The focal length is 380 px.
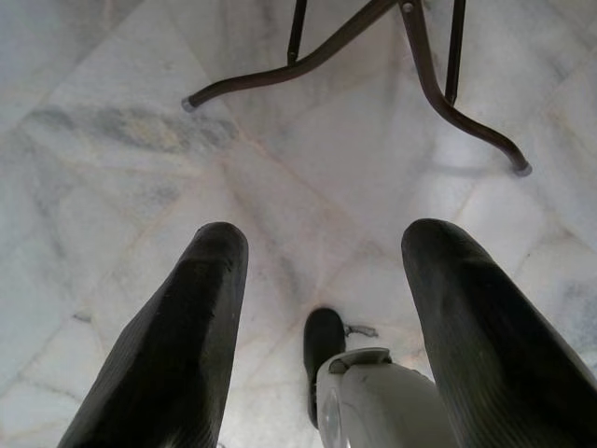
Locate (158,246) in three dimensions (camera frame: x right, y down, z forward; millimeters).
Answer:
(-245, 42, 672)

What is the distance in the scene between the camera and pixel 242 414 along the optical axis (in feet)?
2.072

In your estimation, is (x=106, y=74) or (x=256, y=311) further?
(x=106, y=74)

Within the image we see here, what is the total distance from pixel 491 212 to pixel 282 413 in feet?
1.652

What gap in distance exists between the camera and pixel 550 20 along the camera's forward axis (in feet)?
2.541

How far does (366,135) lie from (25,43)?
0.681 metres

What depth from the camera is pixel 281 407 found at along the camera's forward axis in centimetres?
63.4

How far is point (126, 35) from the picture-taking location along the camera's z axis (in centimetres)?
74.3

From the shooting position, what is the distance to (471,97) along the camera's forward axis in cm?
73.0

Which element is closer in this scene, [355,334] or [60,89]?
[355,334]

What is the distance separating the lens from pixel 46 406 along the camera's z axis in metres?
0.636

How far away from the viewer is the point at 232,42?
73.0 cm

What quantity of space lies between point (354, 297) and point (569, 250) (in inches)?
15.62

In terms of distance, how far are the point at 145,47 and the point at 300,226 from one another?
454 mm

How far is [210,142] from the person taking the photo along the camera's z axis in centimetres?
70.9

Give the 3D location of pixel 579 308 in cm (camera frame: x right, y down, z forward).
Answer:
(49.2, 15.0, 67.4)

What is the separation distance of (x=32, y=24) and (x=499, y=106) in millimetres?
924

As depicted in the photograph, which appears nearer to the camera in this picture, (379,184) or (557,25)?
(379,184)

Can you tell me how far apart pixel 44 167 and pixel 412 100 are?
681 millimetres

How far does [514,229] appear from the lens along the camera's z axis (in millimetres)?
691

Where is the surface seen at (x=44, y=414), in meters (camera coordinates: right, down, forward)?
(-0.416, 0.314, 0.634)
